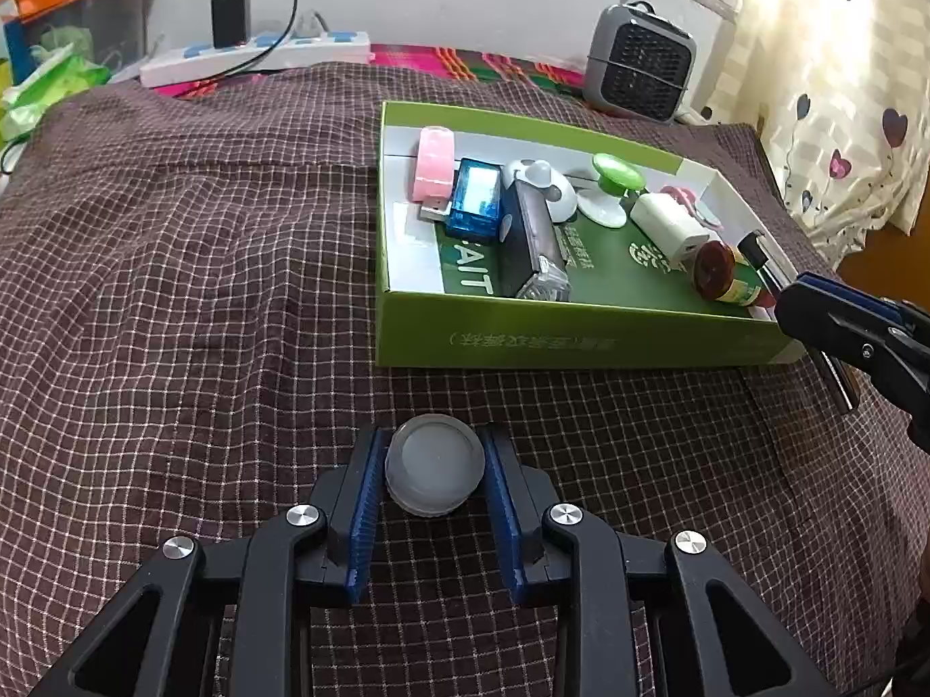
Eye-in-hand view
Prompt: Does a band rising from the image's bottom edge touch the round grey cap at <434, 467> before it touches the pink stapler? Answer in JSON.
Response: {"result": "yes"}

Prompt: To tow the round grey cap at <434, 467> farther from the white charger, which way should the robot drag it, right or left? Answer in JSON.
Response: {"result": "left"}

Prompt: Which side of the round grey cap at <434, 467> would I tap, left or right as seen in the image, to move it closer to the white charger? Answer in JSON.
Response: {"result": "left"}

Prompt: If the robot exchanged the positions of the pink stapler and the green knob, would the pink stapler appear on the right or left of the green knob? Answer in JSON.
Response: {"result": "right"}

Prompt: If I exchange the positions of the pink stapler and the green knob, which way does the pink stapler travel in this photo, right or left? Answer in JSON.
Response: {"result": "right"}

